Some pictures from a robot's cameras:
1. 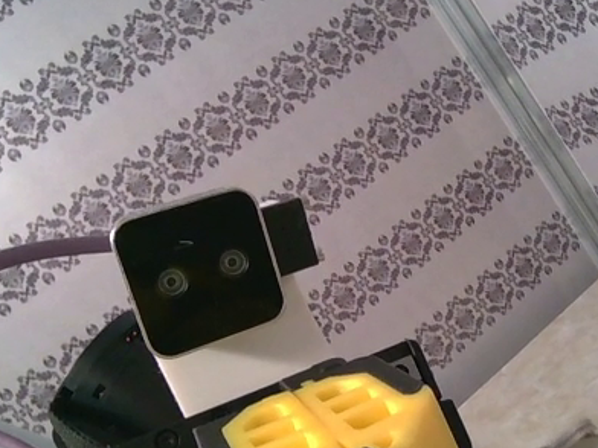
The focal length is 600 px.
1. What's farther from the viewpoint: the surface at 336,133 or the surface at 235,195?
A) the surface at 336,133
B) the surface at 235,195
A) the surface at 336,133
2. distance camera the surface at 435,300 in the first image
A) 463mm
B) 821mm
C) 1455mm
B) 821mm
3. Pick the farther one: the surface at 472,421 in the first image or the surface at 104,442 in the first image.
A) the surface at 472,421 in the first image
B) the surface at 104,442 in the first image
A) the surface at 472,421 in the first image
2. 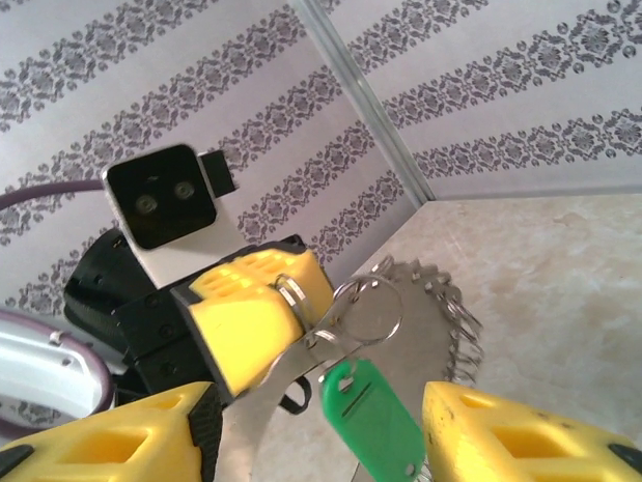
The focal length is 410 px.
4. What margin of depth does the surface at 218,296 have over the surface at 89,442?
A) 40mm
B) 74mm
B) 74mm
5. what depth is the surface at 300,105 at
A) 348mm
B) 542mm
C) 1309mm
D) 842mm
D) 842mm
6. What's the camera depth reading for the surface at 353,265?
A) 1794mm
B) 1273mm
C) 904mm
C) 904mm
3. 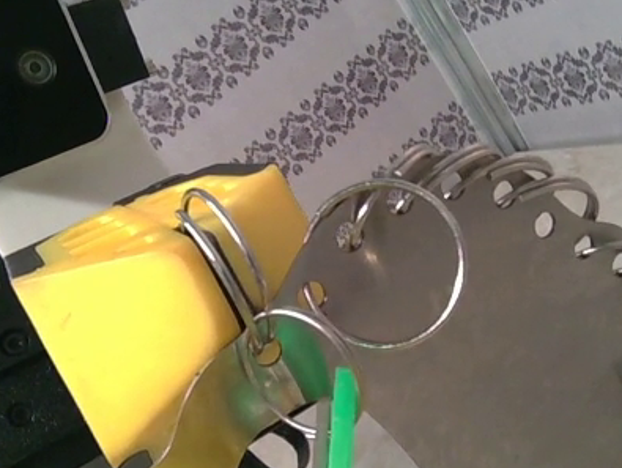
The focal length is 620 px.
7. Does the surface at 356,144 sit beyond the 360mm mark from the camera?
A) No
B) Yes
B) Yes
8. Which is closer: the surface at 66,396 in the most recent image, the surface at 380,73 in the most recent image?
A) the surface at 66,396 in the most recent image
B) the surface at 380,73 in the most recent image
A) the surface at 66,396 in the most recent image
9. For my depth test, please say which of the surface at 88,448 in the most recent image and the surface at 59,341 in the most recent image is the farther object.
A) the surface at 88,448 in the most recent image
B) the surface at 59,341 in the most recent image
A) the surface at 88,448 in the most recent image
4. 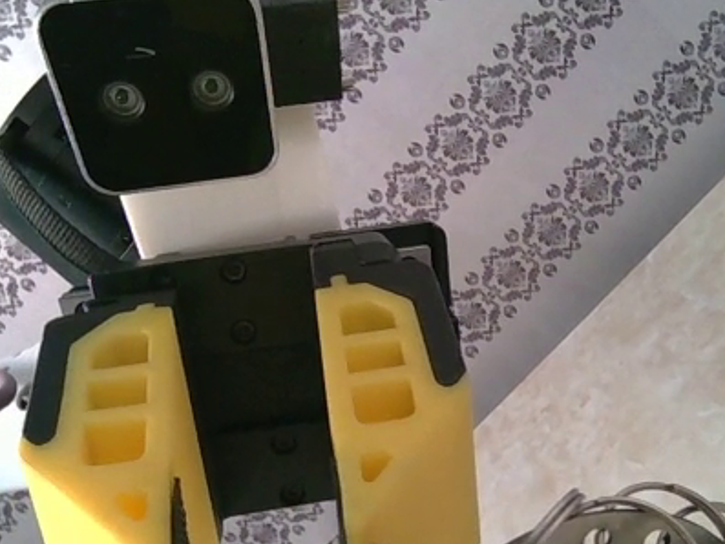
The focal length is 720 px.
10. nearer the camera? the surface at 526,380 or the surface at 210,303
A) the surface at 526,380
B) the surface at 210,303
B) the surface at 210,303
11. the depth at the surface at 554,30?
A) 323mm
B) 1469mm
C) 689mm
C) 689mm
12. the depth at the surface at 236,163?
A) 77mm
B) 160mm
B) 160mm
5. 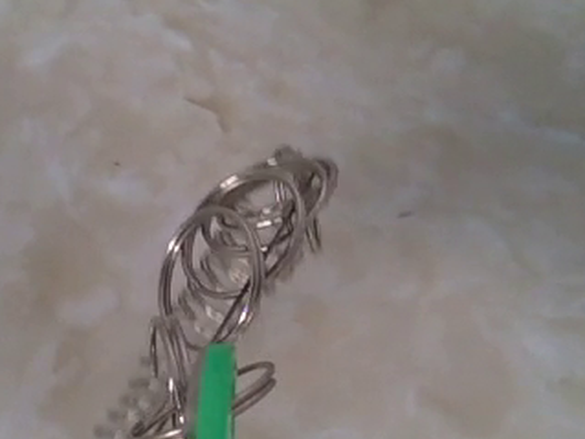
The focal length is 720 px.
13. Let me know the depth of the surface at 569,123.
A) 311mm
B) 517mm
A) 311mm
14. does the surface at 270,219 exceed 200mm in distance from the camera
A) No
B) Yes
B) Yes
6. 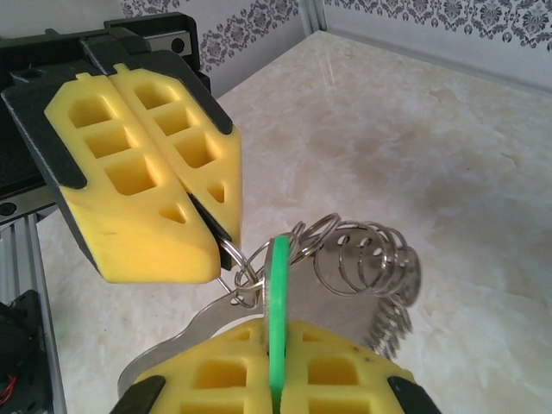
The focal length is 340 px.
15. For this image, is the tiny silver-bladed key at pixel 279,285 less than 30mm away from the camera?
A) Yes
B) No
B) No
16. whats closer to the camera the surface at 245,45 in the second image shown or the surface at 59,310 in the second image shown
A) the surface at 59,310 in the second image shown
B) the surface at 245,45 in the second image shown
A) the surface at 59,310 in the second image shown
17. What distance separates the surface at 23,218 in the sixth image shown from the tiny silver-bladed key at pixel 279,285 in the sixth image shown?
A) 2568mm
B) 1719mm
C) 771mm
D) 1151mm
C) 771mm
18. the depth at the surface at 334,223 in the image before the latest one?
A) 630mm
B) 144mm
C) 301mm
C) 301mm
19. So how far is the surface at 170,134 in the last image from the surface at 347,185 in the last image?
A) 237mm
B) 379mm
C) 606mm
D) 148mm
B) 379mm
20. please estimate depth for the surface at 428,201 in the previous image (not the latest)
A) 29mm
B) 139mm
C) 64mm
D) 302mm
D) 302mm
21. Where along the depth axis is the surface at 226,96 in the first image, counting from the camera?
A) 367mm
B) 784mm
B) 784mm
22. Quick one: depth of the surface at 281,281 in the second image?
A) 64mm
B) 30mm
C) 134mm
C) 134mm
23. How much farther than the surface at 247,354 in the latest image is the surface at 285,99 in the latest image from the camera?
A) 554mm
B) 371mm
A) 554mm
